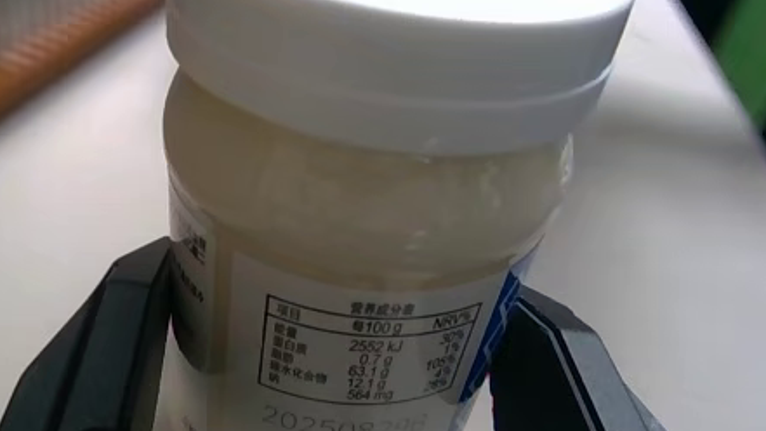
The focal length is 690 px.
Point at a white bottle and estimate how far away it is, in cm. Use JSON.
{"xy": [391, 49], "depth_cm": 6.2}
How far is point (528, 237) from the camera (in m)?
0.079
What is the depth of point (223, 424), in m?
0.100
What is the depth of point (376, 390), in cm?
8.7
